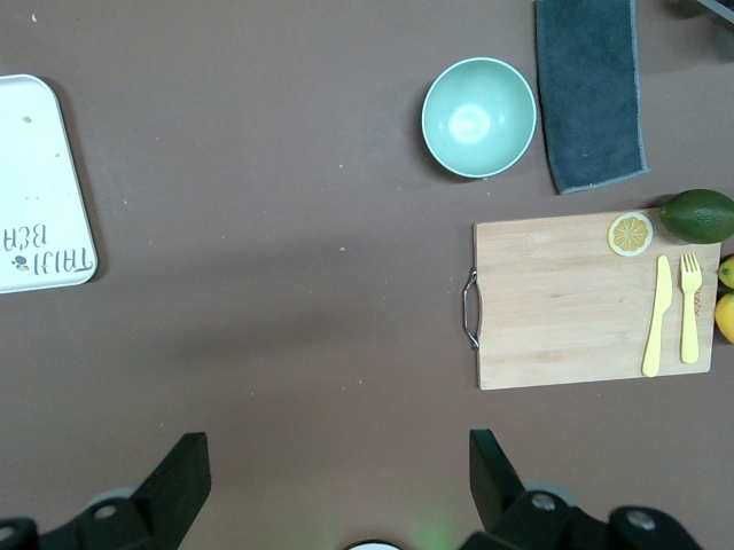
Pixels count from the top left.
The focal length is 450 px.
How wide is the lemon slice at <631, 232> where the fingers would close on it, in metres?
0.060 metres, roughly.
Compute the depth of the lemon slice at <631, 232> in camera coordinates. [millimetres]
Estimated at 583 millimetres.
